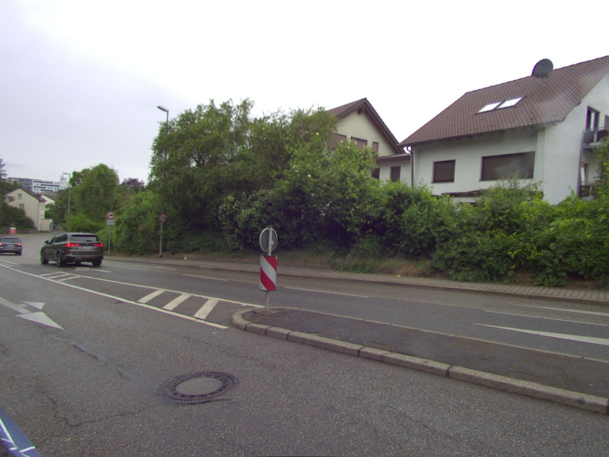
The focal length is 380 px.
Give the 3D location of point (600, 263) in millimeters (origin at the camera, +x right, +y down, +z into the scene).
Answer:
(8376, 958, 10900)

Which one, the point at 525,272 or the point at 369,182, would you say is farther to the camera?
the point at 369,182

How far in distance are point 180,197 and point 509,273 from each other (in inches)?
682

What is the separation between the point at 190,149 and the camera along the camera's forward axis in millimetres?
22420

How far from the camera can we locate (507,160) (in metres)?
21.2

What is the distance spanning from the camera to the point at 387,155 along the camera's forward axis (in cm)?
3484

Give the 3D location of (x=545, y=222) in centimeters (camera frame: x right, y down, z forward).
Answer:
(776, -18, 1239)

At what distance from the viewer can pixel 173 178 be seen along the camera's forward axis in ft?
76.2

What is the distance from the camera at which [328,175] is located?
55.1 feet

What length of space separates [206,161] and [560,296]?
22.2 m

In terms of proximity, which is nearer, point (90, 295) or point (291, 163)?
point (90, 295)

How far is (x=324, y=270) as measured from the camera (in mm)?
16997

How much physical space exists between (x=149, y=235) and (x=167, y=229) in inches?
79.2

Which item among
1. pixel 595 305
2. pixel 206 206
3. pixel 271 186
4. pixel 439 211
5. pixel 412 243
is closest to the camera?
pixel 595 305

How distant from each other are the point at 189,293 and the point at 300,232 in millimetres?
10746

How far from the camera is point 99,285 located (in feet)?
37.8

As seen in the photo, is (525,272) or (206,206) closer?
(525,272)

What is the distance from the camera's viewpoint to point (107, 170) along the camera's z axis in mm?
47857

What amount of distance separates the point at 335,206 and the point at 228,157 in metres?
8.33

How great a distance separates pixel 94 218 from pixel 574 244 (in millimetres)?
49037

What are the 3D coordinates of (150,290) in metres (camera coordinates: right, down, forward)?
(-4.24, 1.67, 10.38)

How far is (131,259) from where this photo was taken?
29271 mm

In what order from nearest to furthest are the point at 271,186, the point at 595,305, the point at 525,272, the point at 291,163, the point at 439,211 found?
the point at 595,305
the point at 525,272
the point at 439,211
the point at 291,163
the point at 271,186
